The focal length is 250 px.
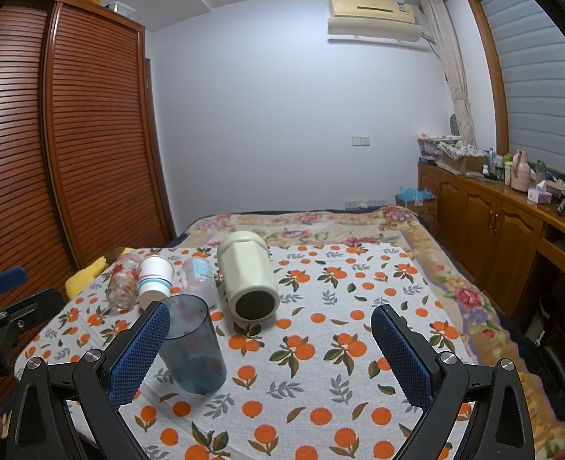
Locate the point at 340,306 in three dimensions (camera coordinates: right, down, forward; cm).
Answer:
(8.8, 11.3, 34.7)

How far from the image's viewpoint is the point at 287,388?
223mm

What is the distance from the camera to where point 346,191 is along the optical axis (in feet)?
7.46

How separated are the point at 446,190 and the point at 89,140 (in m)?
2.29

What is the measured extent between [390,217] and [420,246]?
14.51 inches

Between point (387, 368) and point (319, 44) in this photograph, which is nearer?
point (387, 368)

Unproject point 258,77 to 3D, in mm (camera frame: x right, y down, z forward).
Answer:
(-205, -1393, 1930)

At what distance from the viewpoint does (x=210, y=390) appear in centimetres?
21.7

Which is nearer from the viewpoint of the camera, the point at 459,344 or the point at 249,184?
the point at 459,344

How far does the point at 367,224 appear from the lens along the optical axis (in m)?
1.33

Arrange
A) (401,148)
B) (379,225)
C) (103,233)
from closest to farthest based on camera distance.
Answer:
(103,233)
(379,225)
(401,148)

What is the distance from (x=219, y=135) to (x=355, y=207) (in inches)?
58.39

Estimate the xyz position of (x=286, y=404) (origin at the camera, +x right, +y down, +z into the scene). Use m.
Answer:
(0.006, 0.177, 0.204)

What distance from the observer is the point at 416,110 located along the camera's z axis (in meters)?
1.90

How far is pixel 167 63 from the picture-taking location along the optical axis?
188.1 centimetres

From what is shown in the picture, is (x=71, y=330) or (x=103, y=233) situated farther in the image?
(x=103, y=233)

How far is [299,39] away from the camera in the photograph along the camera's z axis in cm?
175.4

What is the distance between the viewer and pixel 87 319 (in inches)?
12.30

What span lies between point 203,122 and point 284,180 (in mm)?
969

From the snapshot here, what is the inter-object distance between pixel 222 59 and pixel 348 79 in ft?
3.90

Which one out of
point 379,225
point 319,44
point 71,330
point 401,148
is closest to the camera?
point 71,330

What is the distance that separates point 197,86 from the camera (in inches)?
78.03

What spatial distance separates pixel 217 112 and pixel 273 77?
0.62 m
